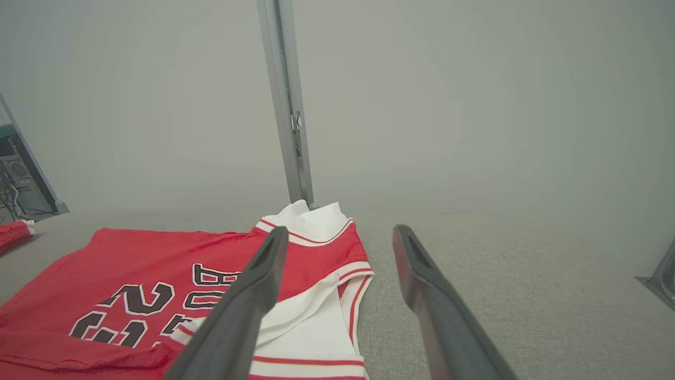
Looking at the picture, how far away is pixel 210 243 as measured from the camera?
35.5cm

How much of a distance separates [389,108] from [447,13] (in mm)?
209

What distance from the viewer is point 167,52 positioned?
63.6 centimetres

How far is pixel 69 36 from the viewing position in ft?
2.153

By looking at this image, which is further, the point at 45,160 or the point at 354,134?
the point at 45,160

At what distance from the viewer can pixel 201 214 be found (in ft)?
1.557

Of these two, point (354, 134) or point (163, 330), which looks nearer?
point (163, 330)

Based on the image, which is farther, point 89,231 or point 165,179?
point 165,179

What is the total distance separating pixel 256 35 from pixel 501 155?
0.614 m

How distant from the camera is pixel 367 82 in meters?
0.586

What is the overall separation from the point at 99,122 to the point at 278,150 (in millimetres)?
566

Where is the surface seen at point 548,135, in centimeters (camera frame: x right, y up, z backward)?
(45.0, 11.6, -54.0)

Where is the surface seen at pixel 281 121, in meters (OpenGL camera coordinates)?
(-0.137, 0.175, -0.666)

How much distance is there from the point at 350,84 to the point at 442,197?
354 mm

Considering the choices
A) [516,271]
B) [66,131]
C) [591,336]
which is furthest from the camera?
[66,131]

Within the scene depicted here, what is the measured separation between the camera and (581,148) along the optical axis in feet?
1.741

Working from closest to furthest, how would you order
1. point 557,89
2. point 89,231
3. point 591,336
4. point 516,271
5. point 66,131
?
point 591,336, point 516,271, point 89,231, point 557,89, point 66,131

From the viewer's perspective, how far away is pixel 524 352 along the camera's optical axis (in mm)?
199

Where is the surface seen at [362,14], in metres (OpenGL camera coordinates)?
(0.055, 0.363, -0.532)

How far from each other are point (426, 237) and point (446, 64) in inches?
15.04

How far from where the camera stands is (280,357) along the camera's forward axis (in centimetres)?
19.3

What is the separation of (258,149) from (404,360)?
0.620 m

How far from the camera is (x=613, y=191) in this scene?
1.793 ft
